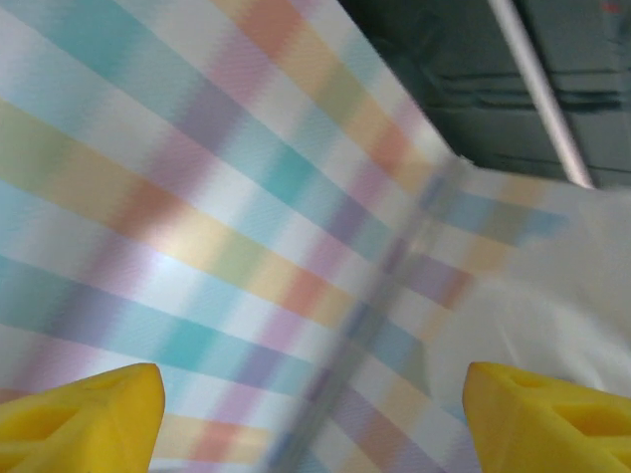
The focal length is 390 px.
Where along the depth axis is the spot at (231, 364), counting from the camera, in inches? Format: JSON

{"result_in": 29.7}

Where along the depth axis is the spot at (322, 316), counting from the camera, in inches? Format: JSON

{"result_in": 33.9}

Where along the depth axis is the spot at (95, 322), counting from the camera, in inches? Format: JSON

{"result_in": 22.8}

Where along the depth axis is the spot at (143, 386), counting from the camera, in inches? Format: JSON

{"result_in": 3.3}

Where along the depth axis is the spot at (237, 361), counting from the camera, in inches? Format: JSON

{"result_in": 29.9}

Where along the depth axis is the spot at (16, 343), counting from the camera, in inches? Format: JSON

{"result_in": 20.7}

